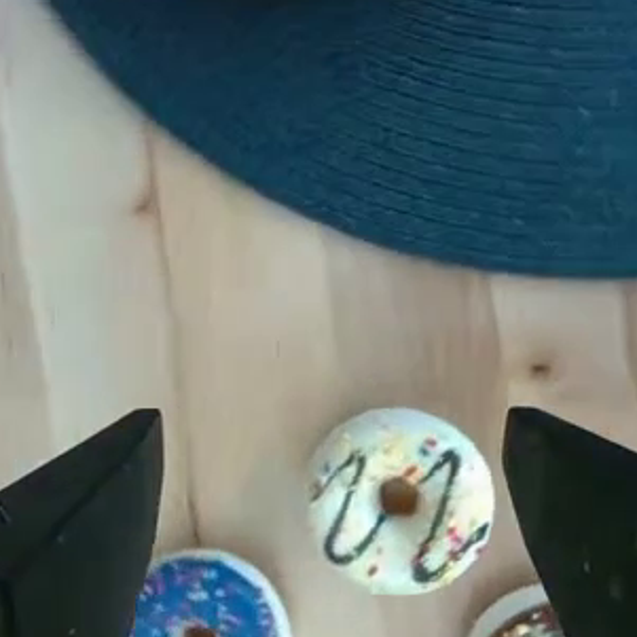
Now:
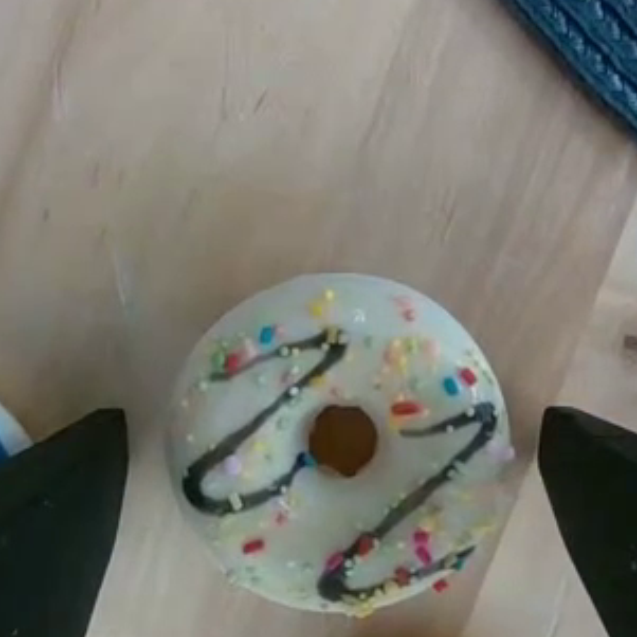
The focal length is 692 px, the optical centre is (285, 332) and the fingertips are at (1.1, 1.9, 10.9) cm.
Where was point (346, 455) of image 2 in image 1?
[402, 504]
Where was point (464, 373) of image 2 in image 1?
[428, 441]
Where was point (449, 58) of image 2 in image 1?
[359, 276]
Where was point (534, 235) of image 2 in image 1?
[451, 340]
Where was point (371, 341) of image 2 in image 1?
[375, 448]
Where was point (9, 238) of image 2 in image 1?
[198, 469]
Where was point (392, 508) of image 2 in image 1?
[431, 523]
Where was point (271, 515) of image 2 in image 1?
[374, 551]
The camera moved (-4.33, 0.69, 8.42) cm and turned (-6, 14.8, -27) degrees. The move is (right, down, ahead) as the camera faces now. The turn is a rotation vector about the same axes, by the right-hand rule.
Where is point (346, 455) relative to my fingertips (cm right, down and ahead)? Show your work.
Same point in image 1: (402, 504)
Lens distortion: small
With the camera's turn undone = (402, 504) rotated by (6, -14.8, 27) degrees = (155, 424)
Parallax in x = 155 - 346 = -191 px
Pixels from centre = 155 - 285 = -130 px
Depth = (focal length * move right - pixels from centre * move ahead) / parallax = (692 * (-4.33) - (-130) * 8.42) / (-191) = (-2996.36 - (-1094.6)) / (-191) = -1901.76 / (-191) = 10.0 cm
Right of the camera = (x - centre x) * depth / focal length = (346 - 285) * 10.0 / 692 = 0.9 cm
Down from the camera = (y - centre y) * depth / focal length = (455 - 332) * 10.0 / 692 = 1.8 cm
Offset = (right, down, depth) - fingertips = (0.9, 1.8, 10.0) - (1.1, 1.9, 10.9) = (-0.2, -0.1, -0.9) cm
Would closing now pinch that exact spot? yes
